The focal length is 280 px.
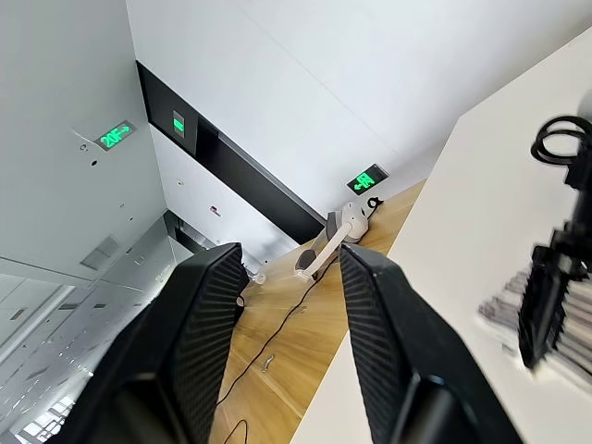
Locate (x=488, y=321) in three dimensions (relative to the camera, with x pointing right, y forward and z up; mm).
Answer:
(211, 308, -93)

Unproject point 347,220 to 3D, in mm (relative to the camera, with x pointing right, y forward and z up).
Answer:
(144, 799, 47)

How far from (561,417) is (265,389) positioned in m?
0.58

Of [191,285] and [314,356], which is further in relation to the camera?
[314,356]

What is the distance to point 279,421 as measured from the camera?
525 mm

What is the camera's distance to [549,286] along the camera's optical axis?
210 millimetres

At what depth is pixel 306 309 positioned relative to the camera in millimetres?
798

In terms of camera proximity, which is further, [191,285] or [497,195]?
[497,195]

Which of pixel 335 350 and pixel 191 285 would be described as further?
pixel 335 350

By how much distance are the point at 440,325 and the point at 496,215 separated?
0.45 meters

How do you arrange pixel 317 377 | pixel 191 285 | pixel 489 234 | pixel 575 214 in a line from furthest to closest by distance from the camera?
1. pixel 317 377
2. pixel 489 234
3. pixel 575 214
4. pixel 191 285

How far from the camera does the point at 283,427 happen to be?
50.2 cm

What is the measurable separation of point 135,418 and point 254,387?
29.71 inches

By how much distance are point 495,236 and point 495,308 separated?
0.12 meters

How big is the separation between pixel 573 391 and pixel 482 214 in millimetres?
293

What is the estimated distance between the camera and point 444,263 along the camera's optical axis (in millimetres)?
437

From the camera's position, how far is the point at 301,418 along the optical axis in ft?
1.58

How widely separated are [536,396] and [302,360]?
45.0cm

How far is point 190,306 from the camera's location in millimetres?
63

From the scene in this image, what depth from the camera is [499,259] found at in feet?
1.17

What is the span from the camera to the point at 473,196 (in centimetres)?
50.1

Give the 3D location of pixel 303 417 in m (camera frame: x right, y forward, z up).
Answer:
(0.012, 0.466, -0.300)

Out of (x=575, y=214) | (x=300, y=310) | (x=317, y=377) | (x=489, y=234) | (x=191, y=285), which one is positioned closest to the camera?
(x=191, y=285)
